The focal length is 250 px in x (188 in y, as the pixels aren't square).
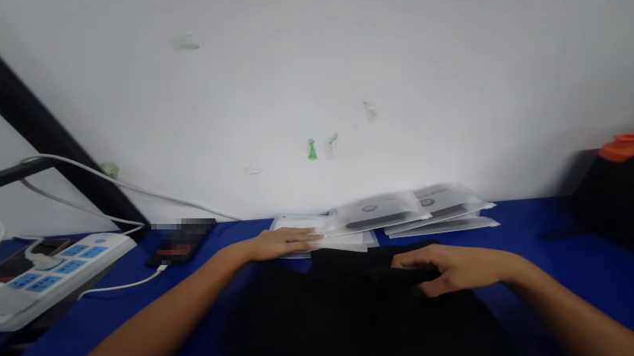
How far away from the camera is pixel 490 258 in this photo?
9.18 inches

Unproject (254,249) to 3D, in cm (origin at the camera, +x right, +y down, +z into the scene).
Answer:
(-8.9, 13.8, 35.5)

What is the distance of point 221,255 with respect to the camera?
349 millimetres

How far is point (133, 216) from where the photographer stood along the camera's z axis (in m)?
0.54

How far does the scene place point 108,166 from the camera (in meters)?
0.50

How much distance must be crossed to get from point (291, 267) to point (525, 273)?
1.007 ft

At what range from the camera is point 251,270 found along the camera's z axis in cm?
35.8

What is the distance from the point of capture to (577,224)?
40.6 centimetres

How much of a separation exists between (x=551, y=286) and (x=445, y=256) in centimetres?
10.1

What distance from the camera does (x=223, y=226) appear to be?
582 mm

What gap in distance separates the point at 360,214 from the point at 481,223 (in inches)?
8.87

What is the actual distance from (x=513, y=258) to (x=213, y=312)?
0.36 metres

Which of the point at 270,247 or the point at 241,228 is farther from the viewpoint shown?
the point at 241,228

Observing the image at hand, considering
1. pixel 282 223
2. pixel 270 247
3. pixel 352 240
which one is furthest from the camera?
pixel 282 223

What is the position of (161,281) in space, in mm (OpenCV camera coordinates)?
(-260, 232, 411)

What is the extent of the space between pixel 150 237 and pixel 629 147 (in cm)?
91.7

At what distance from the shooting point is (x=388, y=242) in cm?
43.8

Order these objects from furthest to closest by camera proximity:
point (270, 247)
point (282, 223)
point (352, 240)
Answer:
point (282, 223)
point (352, 240)
point (270, 247)

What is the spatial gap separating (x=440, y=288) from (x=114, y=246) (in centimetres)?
57.3

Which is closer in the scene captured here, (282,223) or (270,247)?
(270,247)

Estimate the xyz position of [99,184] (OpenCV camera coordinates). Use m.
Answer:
(-0.411, 0.023, 0.519)

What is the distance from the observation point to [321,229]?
49.7cm

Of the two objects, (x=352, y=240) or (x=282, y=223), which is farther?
(x=282, y=223)
